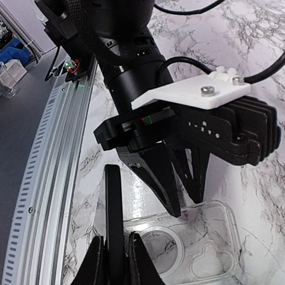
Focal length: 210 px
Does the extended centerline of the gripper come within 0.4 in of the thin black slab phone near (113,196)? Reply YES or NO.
NO
